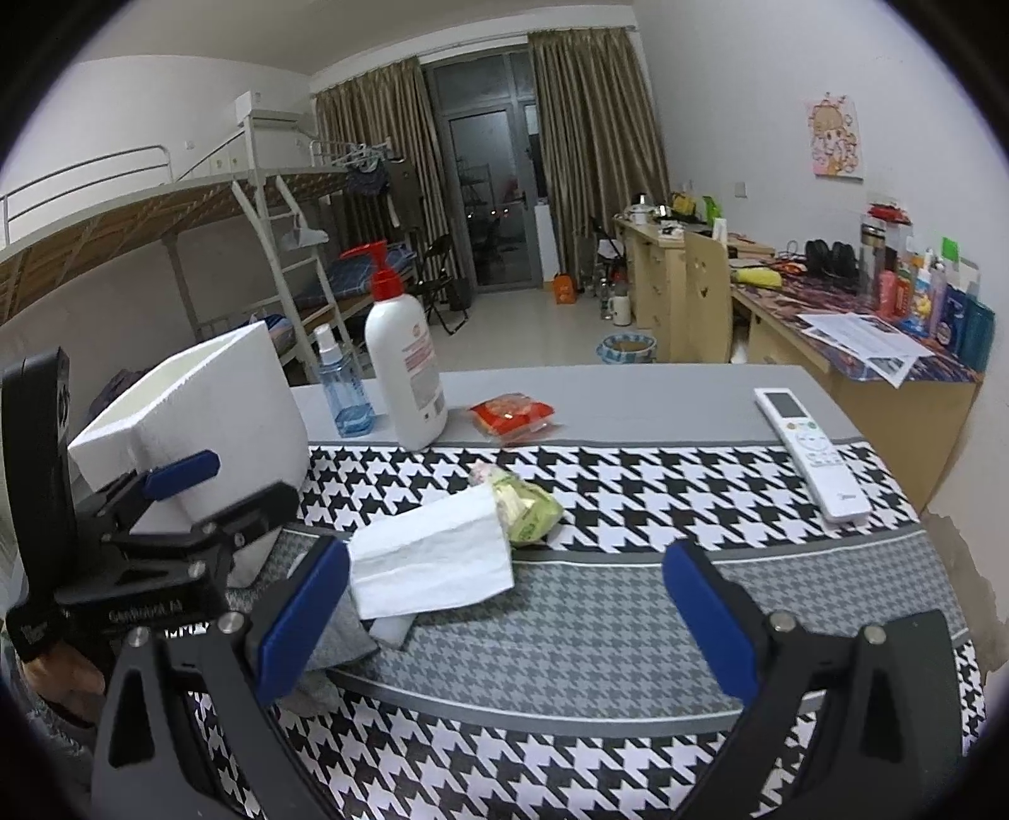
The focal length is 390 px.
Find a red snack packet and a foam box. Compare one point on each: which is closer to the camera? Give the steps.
Red snack packet: pixel (509, 417), depth: about 35.4 cm
Foam box: pixel (222, 397), depth: about 22.2 cm
Depths: 22.2 < 35.4
Closer: foam box
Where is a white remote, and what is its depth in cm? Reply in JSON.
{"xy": [814, 459], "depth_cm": 24.6}
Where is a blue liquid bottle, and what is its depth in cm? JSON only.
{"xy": [352, 411], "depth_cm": 40.4}
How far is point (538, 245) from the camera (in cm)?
350.2
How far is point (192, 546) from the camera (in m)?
0.099
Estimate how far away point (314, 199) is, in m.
2.963
